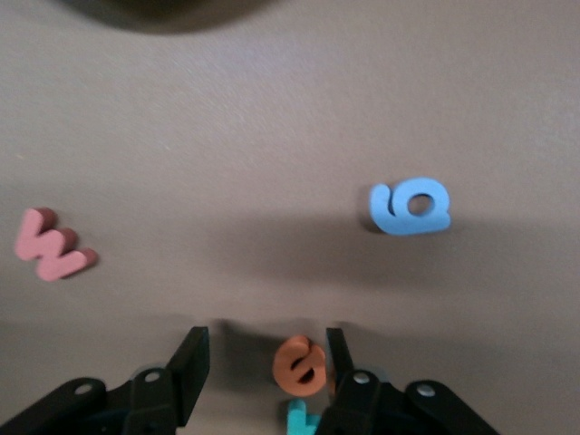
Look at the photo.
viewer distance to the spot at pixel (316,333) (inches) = 6.6
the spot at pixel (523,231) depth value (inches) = 6.2
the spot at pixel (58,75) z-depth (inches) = 6.3
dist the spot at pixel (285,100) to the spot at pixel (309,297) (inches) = 3.6
